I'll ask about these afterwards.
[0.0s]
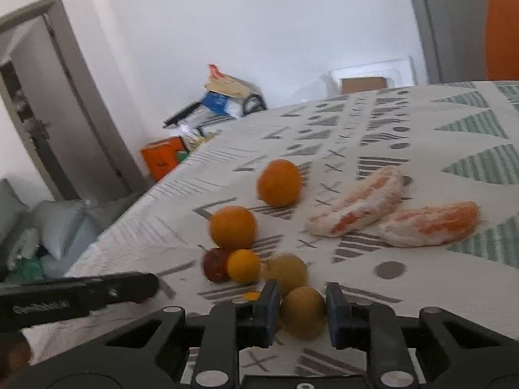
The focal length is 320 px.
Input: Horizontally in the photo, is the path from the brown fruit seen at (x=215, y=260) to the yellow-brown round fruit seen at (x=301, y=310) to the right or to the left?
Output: Right.
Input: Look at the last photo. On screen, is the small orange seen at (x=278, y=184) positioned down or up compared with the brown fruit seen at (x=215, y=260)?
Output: Up.
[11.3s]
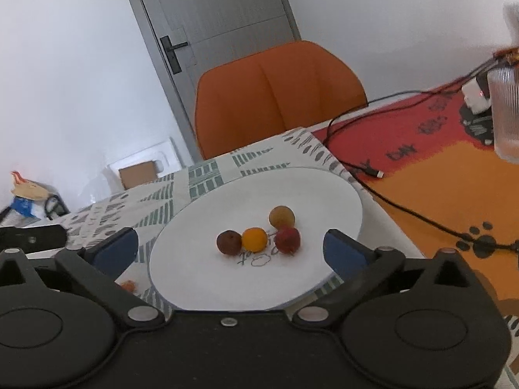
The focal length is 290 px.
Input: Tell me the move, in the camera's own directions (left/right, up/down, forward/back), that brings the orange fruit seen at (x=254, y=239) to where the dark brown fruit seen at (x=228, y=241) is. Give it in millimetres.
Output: Left by 25 mm, down by 6 mm and forward by 12 mm.
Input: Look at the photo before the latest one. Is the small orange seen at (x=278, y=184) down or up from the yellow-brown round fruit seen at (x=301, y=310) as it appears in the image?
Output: Up.
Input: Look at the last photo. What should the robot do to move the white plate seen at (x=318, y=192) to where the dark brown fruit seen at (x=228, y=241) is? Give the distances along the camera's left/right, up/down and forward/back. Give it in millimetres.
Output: Left by 94 mm, down by 47 mm and back by 14 mm.
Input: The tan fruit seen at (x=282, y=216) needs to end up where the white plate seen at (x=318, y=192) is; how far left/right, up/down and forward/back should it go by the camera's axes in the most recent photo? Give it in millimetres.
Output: Right by 40 mm, up by 23 mm and forward by 9 mm.
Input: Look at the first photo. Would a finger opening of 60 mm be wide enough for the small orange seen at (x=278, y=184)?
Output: Yes.
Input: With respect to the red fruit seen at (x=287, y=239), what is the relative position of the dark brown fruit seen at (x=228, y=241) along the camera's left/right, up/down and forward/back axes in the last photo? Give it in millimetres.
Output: Left by 53 mm, down by 9 mm and forward by 29 mm.
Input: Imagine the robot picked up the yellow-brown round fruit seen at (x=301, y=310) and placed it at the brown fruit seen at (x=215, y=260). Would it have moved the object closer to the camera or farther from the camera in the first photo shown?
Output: Farther.
